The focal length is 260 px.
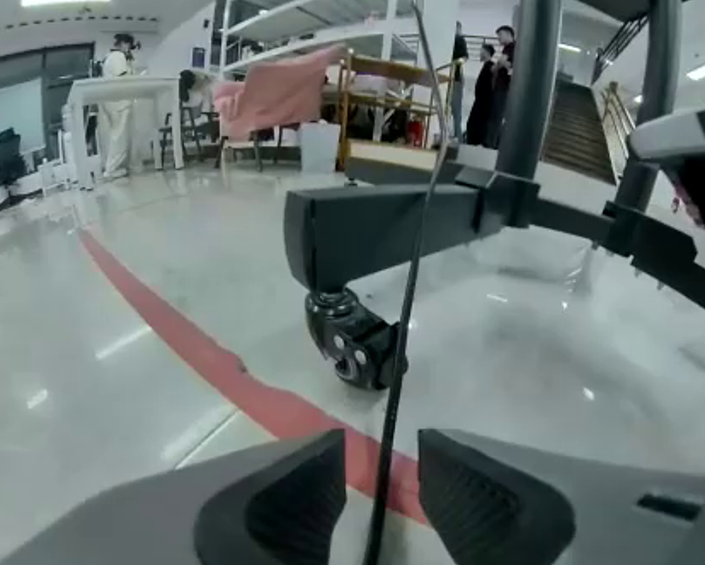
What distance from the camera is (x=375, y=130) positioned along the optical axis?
171.1cm

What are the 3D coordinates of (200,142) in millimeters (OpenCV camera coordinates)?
(-1824, -1688, 2767)

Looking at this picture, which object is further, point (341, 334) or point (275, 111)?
point (275, 111)

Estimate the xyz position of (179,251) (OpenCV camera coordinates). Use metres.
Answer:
(-0.267, -0.053, 0.372)

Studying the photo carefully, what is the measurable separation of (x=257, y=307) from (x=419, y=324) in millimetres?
158

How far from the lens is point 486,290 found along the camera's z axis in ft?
0.99

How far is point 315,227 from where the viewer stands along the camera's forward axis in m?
0.12

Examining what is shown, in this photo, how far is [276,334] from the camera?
214 millimetres

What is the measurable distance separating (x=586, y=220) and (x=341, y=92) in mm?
1595

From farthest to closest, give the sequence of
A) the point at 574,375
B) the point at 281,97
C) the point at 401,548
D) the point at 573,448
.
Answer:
the point at 281,97 > the point at 574,375 > the point at 573,448 > the point at 401,548

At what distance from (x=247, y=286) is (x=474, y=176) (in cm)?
26.0

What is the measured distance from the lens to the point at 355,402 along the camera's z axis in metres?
0.16

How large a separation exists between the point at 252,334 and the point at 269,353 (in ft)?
0.10

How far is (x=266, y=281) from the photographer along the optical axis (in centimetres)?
29.3

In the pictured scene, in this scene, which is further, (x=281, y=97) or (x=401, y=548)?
(x=281, y=97)

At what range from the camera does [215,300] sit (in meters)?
0.26

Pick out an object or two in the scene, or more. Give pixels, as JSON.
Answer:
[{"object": "thin black cable", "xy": [401, 341]}]

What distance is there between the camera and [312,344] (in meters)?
0.20
